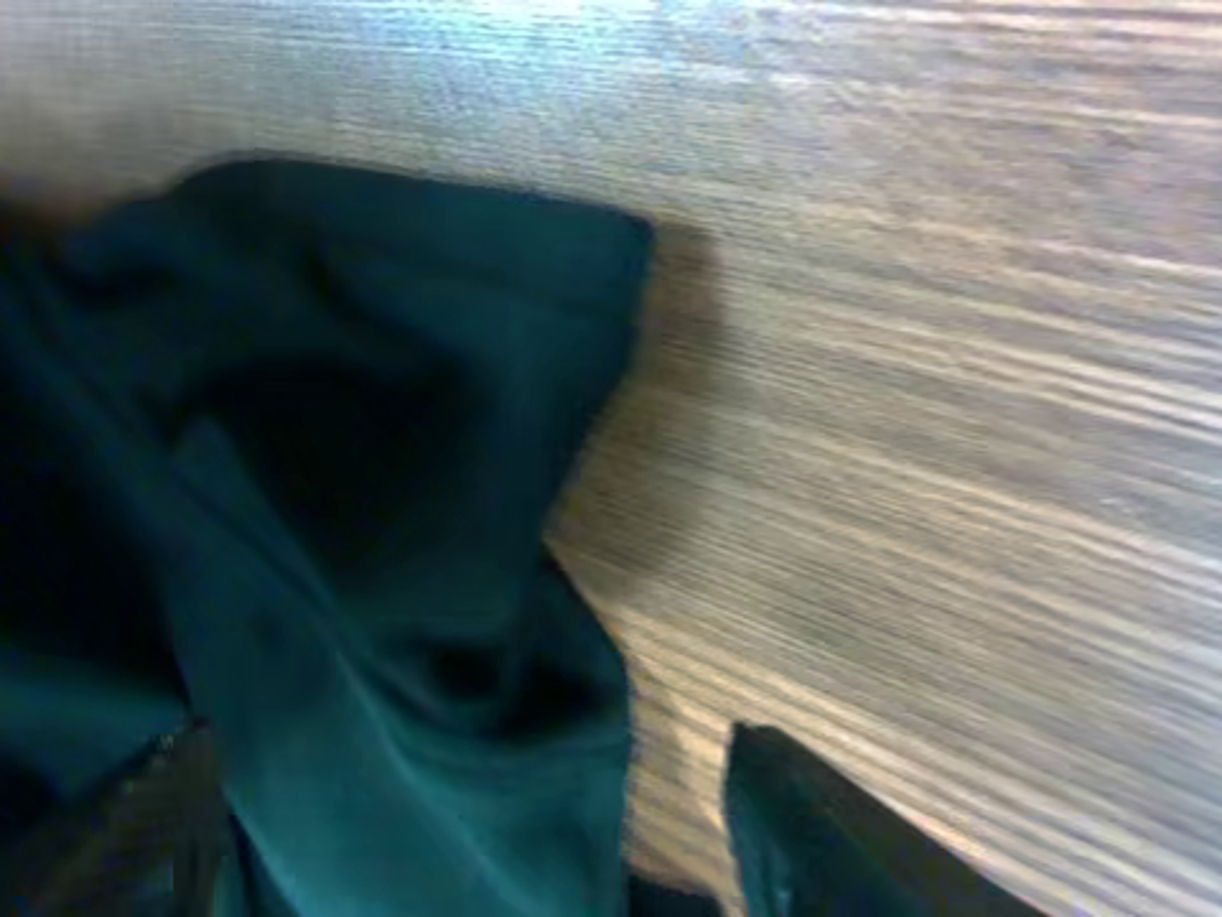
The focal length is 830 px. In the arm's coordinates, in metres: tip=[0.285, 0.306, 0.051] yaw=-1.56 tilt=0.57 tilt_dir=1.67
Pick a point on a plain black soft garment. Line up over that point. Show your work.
Plain black soft garment: pixel (123, 475)
Spot straight below the gripper: (689, 518)
Gap right in the image: about -0.130 m
Gap up in the image: about -0.021 m (measured in the arm's xy plane; from this camera angle, the point appears above the landing spot)
Image right, in the arm's axes = (cos(yaw), sin(yaw)) = (cos(-1.56), sin(-1.56)) = (0.011, -1.000)
Image up, in the arm's axes = (-sin(yaw), cos(yaw)) = (1.000, 0.011)
Move = gap right * image right + gap up * image up = -0.130 * (0.011, -1.000) + (-0.021) * (1.000, 0.011) = (-0.022, 0.130) m
Goal = tip + move = (0.285, 0.306) + (-0.022, 0.130) = (0.263, 0.436) m
Length of the move = sqrt((-0.022)^2 + 0.130^2) = 0.132 m
Lined up already (within 0.02 m)? 0.132 >= 0.02, so no
